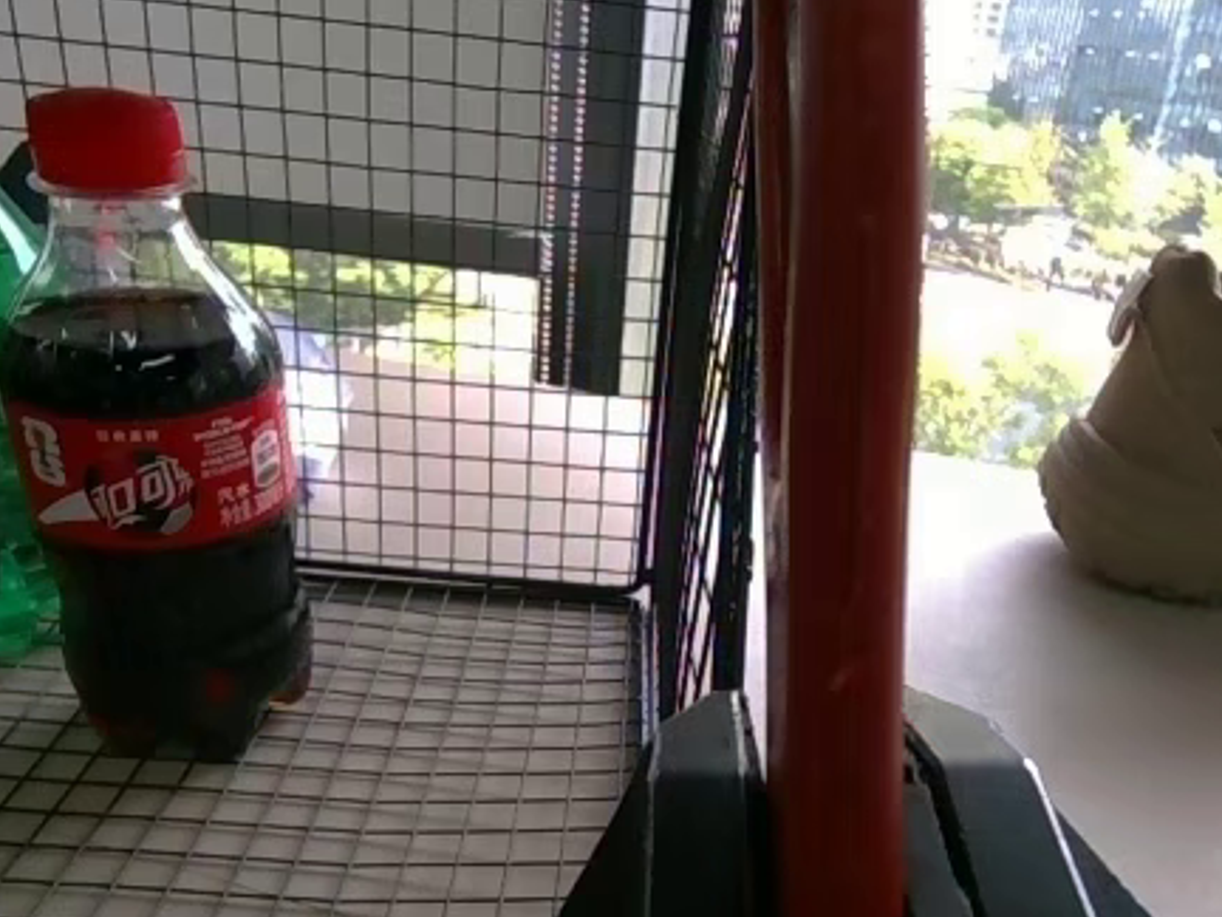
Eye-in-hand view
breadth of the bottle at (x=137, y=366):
5.7 cm
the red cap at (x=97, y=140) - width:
2.0 cm
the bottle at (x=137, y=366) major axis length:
15.5 cm
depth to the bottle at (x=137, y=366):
23.1 cm
